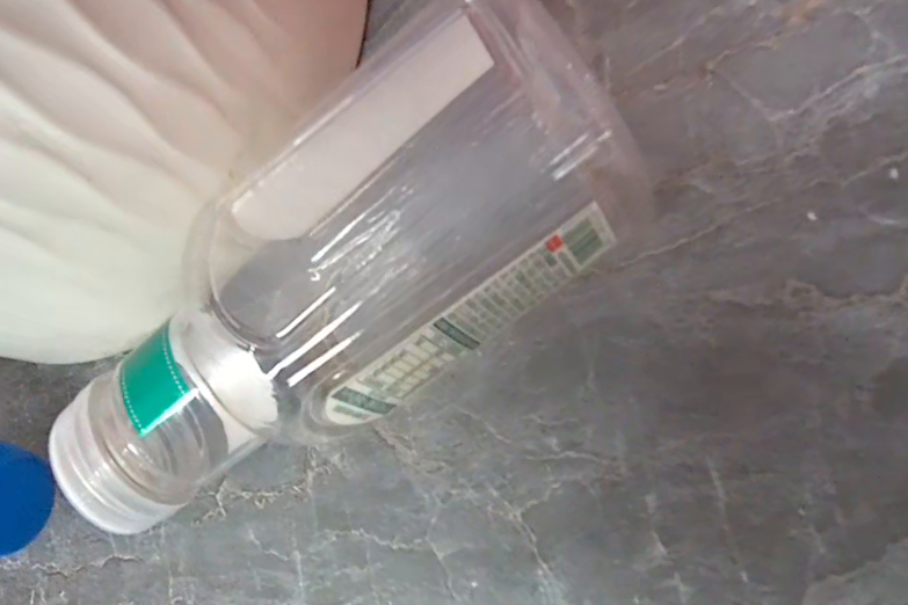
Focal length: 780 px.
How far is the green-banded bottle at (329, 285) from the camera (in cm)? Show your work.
Actual span ≈ 6.2 cm
Edges: (249, 180), (412, 395)
Span in pixels = √((412 - 249)² + (395 - 180)²) = 270 px
Depth = focal length × actual span / span in pixels = 780 × 6.2 / 270 = 17.9 cm
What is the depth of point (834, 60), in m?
0.19
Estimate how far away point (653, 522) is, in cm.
18.3
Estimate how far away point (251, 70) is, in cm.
20.2
